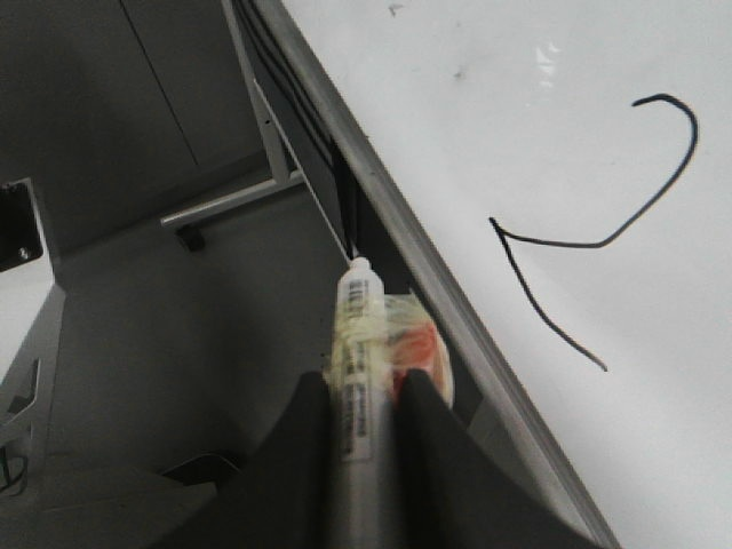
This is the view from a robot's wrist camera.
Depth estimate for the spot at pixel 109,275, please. roughly 139.6cm
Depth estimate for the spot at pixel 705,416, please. roughly 20.9cm
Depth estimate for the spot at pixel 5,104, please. roughly 98.2cm
